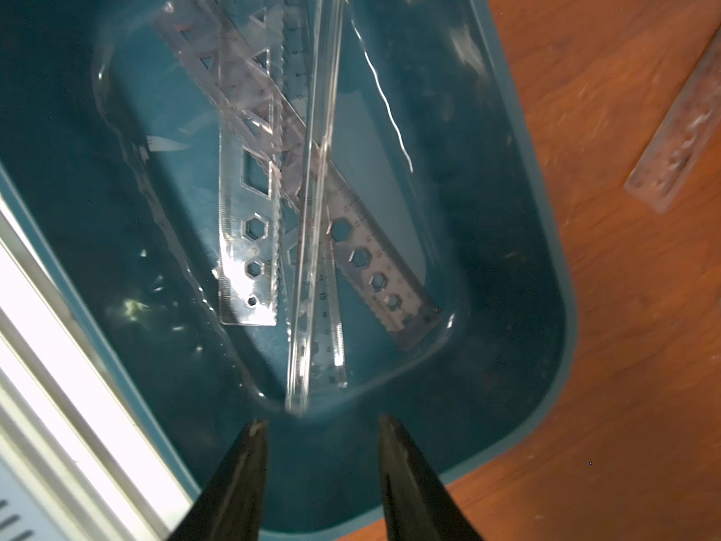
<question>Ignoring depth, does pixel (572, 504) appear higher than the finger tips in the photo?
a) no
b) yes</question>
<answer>a) no</answer>
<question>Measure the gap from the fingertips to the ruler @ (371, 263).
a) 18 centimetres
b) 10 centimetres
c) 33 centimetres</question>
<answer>b) 10 centimetres</answer>
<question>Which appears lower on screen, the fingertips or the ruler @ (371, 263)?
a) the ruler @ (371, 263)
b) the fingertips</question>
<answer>b) the fingertips</answer>
